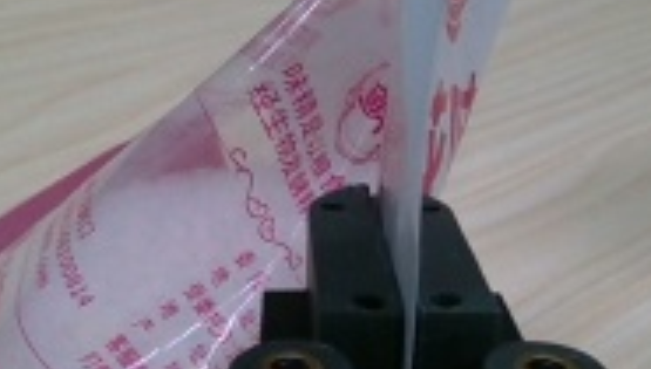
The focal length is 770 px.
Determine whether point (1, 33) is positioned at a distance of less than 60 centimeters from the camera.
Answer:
Yep.
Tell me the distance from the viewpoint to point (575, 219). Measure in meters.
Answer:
0.266
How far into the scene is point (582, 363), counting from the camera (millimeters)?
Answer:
74
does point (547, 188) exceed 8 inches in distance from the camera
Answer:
Yep.
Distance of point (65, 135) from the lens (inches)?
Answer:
10.0
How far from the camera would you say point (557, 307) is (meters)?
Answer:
0.236
